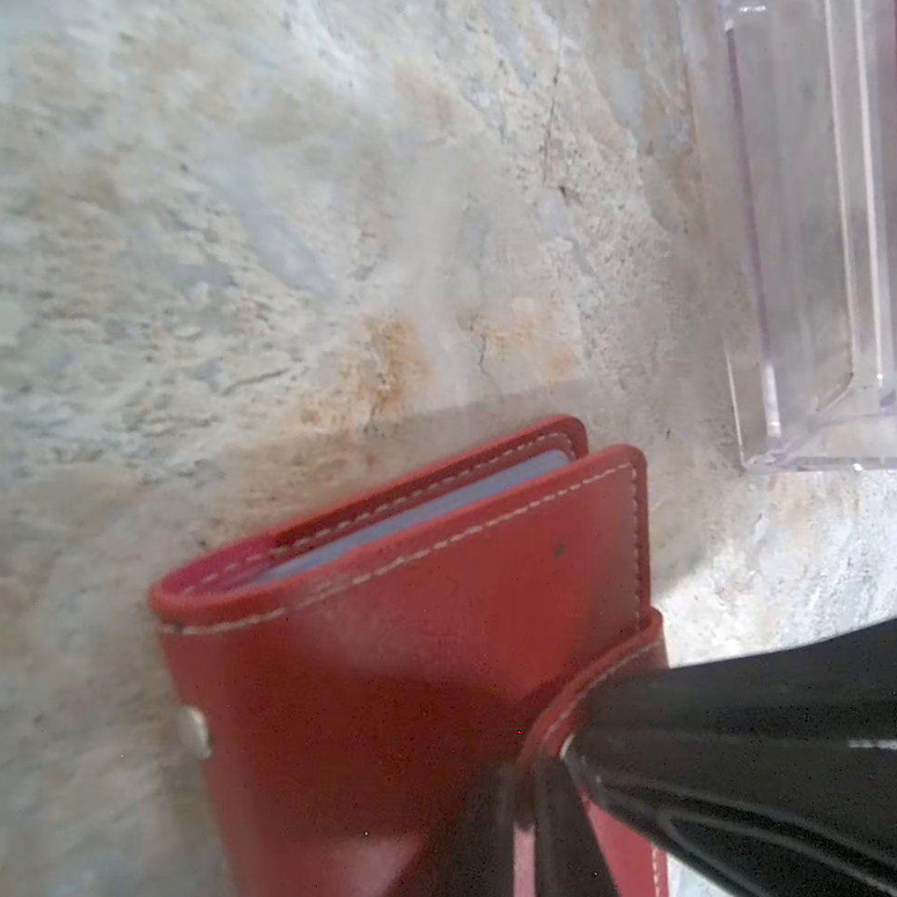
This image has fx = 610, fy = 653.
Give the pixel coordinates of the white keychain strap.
not visible
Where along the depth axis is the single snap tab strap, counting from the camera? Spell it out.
four inches
